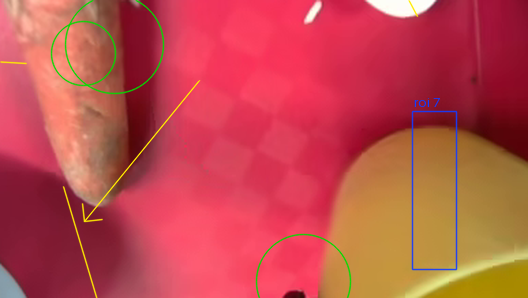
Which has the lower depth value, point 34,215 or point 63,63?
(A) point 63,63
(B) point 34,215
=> (A)
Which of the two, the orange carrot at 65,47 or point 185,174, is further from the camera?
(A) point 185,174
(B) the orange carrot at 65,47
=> (A)
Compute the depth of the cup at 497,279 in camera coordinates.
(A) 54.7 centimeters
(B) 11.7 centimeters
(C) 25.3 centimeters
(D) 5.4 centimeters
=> (B)
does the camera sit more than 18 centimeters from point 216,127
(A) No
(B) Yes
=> (A)
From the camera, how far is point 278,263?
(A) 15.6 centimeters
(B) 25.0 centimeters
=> (A)
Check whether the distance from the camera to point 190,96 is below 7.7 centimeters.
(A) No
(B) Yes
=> (A)
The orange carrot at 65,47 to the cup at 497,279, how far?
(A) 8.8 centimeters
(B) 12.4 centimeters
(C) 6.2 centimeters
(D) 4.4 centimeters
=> (B)
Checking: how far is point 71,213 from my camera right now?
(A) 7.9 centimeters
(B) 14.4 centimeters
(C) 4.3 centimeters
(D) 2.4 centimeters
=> (B)
